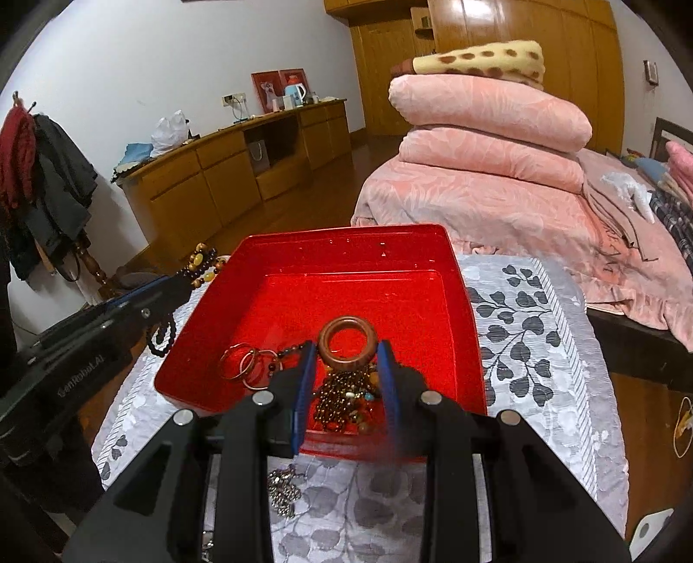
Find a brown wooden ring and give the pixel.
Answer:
(349,342)

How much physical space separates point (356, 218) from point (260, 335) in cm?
56.7

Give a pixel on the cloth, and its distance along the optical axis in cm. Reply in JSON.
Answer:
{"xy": [520, 346], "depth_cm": 21.7}

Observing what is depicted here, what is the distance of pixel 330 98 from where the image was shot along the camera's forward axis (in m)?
2.175

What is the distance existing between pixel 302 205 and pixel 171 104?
1.304 m

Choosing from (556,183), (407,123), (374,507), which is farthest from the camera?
(407,123)

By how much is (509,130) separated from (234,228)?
62.26 inches

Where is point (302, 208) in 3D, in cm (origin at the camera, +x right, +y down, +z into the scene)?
(-29.7, -50.0, 169.5)

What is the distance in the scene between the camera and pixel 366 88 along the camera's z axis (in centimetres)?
306.3

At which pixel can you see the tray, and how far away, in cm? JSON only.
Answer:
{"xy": [459, 346], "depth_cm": 21.5}

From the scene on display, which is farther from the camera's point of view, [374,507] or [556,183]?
[556,183]

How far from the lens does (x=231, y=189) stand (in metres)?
1.524

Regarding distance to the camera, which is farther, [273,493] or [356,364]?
[273,493]

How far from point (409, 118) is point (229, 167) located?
121.9 centimetres

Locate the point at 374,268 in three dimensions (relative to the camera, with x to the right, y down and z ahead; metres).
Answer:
(0.033, -0.019, 0.329)

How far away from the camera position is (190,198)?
50.96 inches

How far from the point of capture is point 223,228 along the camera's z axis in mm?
1582

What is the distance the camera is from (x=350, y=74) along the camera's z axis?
112.19 inches

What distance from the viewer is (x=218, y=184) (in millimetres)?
1428

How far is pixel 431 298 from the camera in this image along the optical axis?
288 mm

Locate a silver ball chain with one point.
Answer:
(284, 490)
